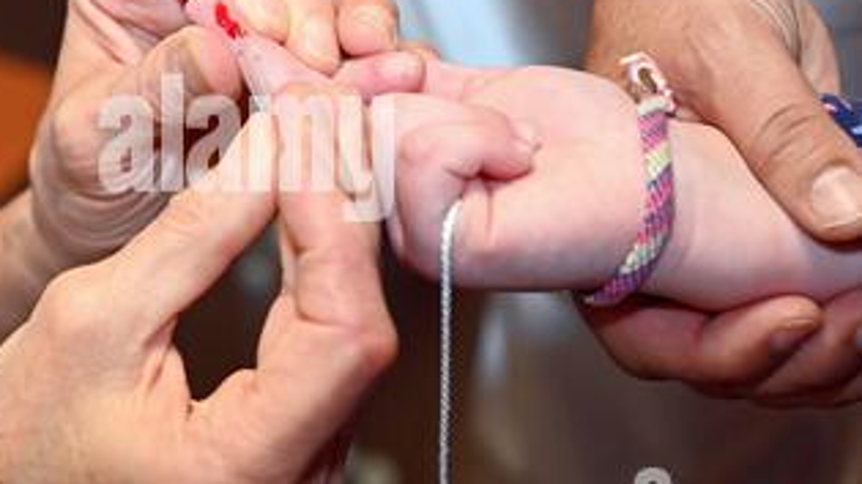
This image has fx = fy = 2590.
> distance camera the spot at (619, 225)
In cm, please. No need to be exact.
Looks like 61 centimeters.
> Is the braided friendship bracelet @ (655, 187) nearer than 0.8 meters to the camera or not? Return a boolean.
true
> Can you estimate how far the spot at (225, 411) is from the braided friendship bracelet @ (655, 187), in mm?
Estimated: 138 millimeters.
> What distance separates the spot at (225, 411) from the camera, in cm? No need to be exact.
The depth is 53 centimeters.
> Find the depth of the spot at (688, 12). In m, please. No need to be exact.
Roughly 0.66 meters from the viewpoint.
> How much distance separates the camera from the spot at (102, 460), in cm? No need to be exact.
Estimated at 54 centimeters.
